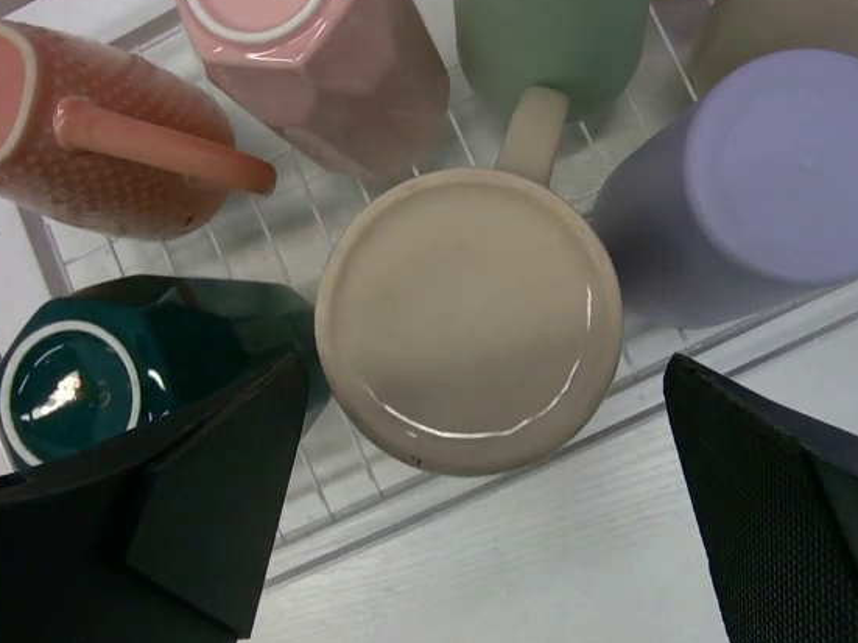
<question>Suppose a hand presses on the camera-view right side of the pink mug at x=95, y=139 and shoves it sideways; will the pink mug go toward the gripper or away from the gripper?</question>
<answer>away from the gripper</answer>
<question>Measuring sideways from the pink mug, which edge of the frame, left or right, could a ruler reach only in the longest distance?</question>
<answer>right</answer>
<question>If this photo were rotated 90 degrees counterclockwise, would the lavender tumbler end up nearer the bottom or top?</question>
<answer>top</answer>
<question>If one arm comes in from the left edge of the photo and another from the right, which arm is farther from the lavender tumbler, left or right?</question>
<answer>left</answer>
